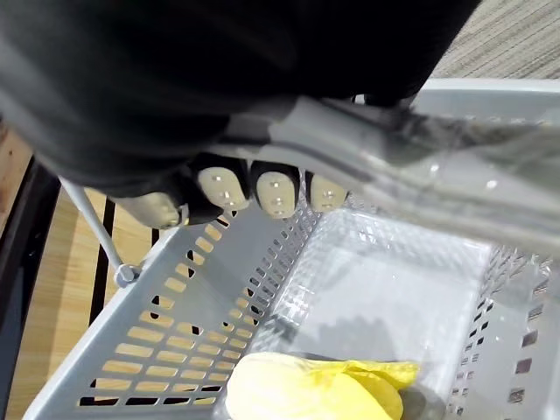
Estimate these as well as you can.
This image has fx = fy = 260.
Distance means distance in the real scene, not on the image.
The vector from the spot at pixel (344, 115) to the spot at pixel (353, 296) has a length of eleven inches.
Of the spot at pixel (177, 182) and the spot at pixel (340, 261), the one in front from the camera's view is the spot at pixel (177, 182).
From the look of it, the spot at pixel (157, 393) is nine inches from the camera.
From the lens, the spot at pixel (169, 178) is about three inches away.
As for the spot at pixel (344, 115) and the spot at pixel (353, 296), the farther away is the spot at pixel (353, 296).
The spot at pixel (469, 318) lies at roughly ten inches from the camera.
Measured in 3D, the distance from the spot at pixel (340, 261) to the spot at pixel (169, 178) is twelve inches.
